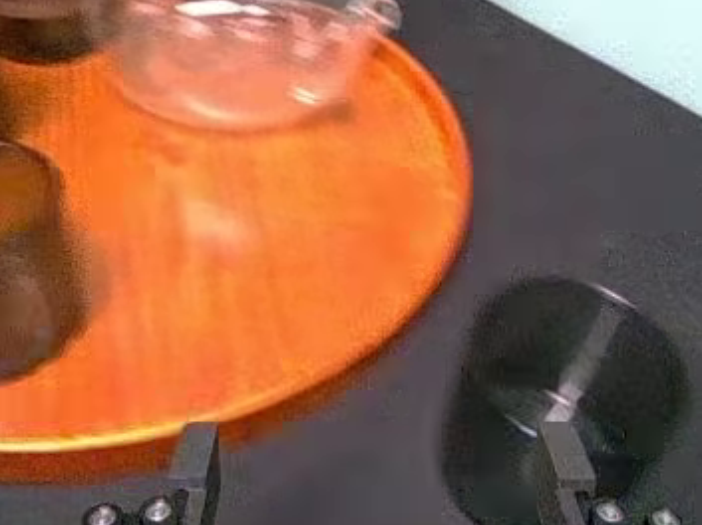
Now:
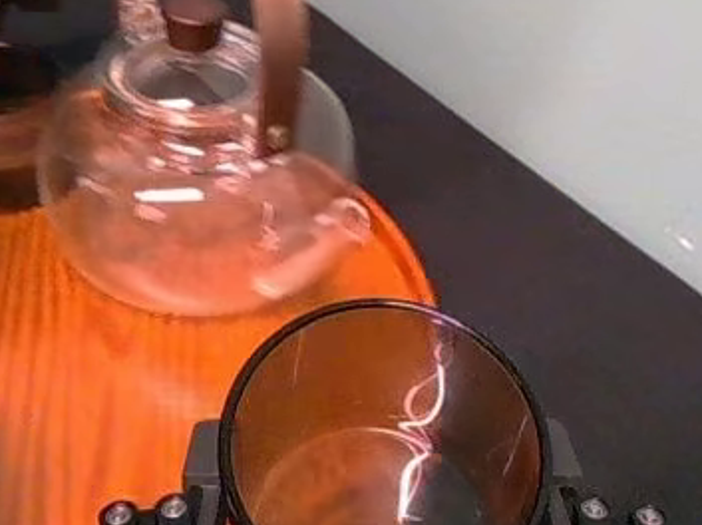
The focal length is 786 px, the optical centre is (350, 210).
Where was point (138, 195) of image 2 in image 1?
[182, 10]
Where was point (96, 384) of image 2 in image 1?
[158, 185]
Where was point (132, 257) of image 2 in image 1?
[179, 73]
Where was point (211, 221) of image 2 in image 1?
[249, 33]
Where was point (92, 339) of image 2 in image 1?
[148, 153]
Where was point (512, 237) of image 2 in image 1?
[510, 69]
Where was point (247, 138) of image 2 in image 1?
out of view
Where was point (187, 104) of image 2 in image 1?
out of view
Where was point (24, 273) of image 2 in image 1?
[78, 108]
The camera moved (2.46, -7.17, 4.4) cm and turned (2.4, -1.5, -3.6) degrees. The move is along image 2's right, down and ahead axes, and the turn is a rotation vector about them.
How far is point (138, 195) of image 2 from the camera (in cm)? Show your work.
In image 1: (182, 10)
Lens distortion: small
Corrected for the turn = (182, 10) rotated by (-2.4, 1.5, 3.6) degrees = (217, 36)
Shift in y = 36 - 195 = -159 px
Pixels from centre = 36 - 210 = -174 px
Depth = (focal length * move down - pixels from centre * move ahead) / shift = (786 * (-7.17) - (-174) * 4.4) / (-159) = (-5635.62 - (-765.6)) / (-159) = -4870.02 / (-159) = 30.6 cm
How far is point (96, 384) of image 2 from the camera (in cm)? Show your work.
In image 1: (158, 185)
Lens distortion: small
Corrected for the turn = (158, 185) rotated by (-2.4, 1.5, 3.6) degrees = (181, 207)
Shift in y = 207 - 384 = -177 px
Pixels from centre = 207 - 210 = -3 px
Depth = (focal length * move down - pixels from centre * move ahead) / shift = (786 * (-7.17) - (-3) * 4.4) / (-177) = (-5635.62 - (-13.2)) / (-177) = -5622.42 / (-177) = 31.8 cm
